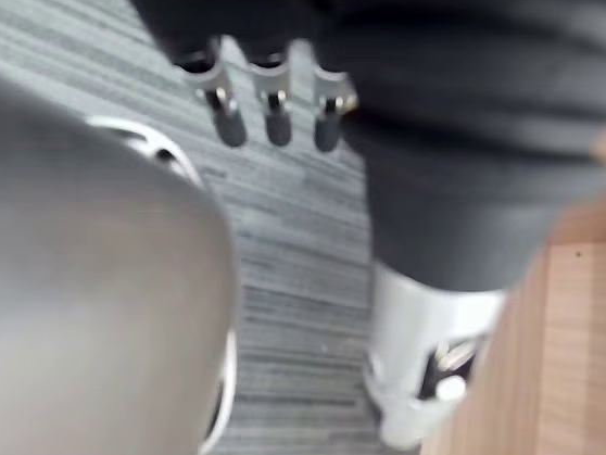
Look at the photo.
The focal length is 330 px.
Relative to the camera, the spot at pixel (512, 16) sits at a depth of 6 cm.
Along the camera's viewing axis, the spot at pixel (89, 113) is 55 cm out.
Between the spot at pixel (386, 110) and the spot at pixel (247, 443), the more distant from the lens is the spot at pixel (247, 443).
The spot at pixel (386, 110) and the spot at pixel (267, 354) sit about 61 cm from each other.
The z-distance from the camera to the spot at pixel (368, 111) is 9 cm.
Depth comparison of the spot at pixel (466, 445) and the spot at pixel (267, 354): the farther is the spot at pixel (466, 445).
